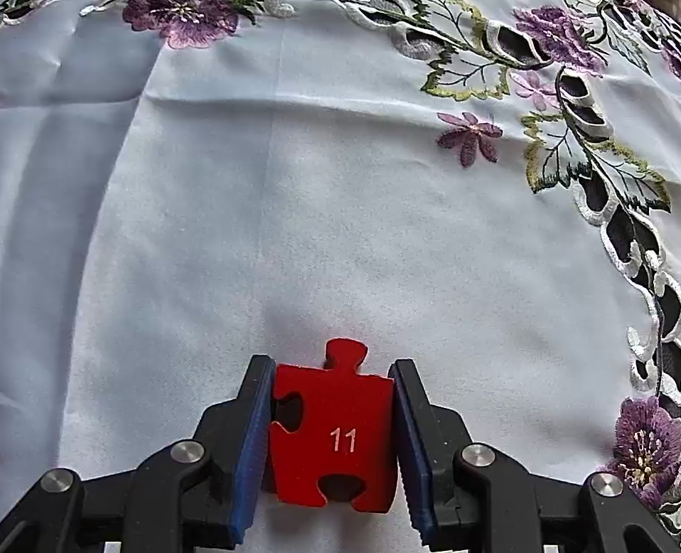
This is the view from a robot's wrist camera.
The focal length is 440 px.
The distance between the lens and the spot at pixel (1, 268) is 0.113 m.
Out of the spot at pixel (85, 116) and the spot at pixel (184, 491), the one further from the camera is the spot at pixel (85, 116).
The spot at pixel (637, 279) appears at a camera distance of 0.155 m.
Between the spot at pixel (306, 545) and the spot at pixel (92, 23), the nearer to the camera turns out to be the spot at pixel (306, 545).
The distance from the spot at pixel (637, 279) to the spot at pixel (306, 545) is 0.162 m.
